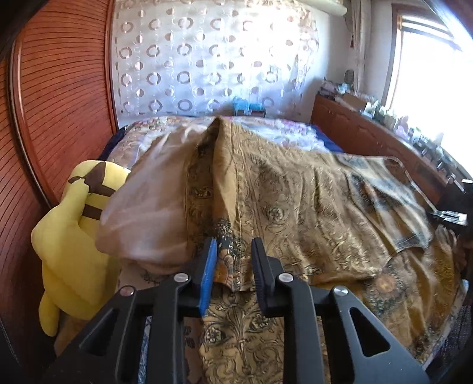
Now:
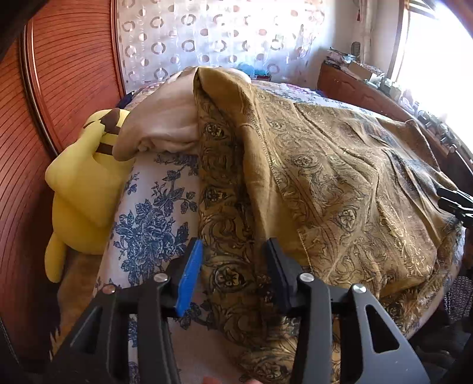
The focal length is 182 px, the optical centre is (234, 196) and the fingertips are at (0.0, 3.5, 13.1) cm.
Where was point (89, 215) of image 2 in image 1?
[79, 292]
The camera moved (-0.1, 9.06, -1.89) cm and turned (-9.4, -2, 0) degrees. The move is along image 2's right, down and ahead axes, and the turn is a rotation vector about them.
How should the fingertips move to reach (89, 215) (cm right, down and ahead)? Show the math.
Match in image 1: (79, 292)
Lens distortion: too large to triangulate
Depth ~ 23.6 cm
Right of the camera ~ -24.7 cm
Down from the camera ~ 3.2 cm
From the fingertips = (right, down, depth) - fingertips = (-24.7, 3.2, 23.6) - (0.0, 3.5, 13.1) = (-24.7, -0.3, 10.5) cm
Between the fingers? no
